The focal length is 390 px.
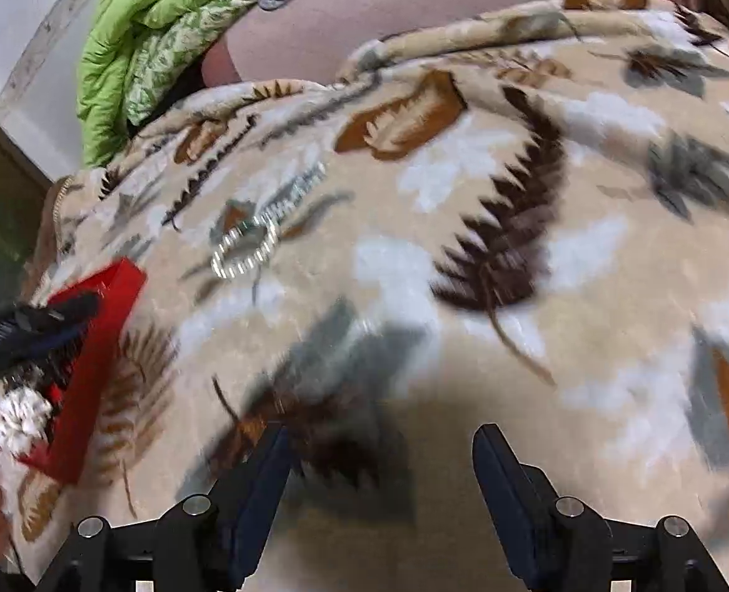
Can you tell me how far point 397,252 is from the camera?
212 mm

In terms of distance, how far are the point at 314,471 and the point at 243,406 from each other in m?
0.07

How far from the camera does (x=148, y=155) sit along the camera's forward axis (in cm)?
58.6

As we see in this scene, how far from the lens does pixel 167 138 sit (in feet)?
1.92

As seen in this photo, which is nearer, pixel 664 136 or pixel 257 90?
pixel 664 136

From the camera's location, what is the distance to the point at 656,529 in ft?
0.18

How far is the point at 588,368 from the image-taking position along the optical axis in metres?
0.14

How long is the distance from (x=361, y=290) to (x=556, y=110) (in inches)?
7.42

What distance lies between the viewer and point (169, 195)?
48.2 centimetres

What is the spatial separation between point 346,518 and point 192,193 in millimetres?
430

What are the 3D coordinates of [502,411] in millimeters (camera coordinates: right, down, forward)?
(58, 48, 149)

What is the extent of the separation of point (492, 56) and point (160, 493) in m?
0.51

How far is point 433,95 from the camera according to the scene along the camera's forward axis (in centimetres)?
33.2

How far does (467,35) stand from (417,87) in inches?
4.68

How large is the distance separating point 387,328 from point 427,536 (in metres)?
0.10

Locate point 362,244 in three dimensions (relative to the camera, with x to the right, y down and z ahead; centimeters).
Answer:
(-0.1, -3.1, 23.1)

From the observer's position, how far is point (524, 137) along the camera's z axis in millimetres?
250

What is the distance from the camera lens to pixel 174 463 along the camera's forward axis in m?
0.21

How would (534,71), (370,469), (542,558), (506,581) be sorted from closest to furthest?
(542,558)
(506,581)
(370,469)
(534,71)

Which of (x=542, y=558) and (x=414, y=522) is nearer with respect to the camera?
(x=542, y=558)

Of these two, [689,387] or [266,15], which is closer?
[689,387]

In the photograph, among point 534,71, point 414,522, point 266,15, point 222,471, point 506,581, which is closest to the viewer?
point 506,581

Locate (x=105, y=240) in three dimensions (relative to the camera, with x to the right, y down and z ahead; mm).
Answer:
(-433, -102, 533)
